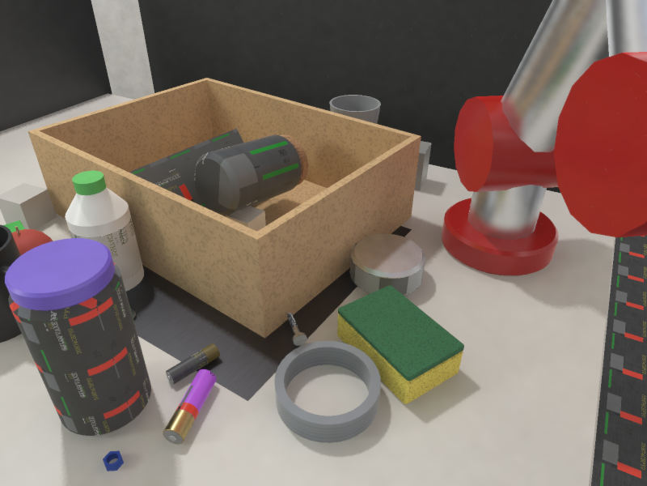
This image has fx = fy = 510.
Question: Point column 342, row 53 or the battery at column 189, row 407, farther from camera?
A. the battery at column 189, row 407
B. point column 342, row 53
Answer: B

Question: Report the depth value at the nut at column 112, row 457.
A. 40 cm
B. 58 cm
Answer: A

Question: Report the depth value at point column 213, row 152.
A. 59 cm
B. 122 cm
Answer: A

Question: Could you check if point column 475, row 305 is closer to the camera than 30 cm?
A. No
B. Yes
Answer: A

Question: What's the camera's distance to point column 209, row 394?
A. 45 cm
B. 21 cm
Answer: A

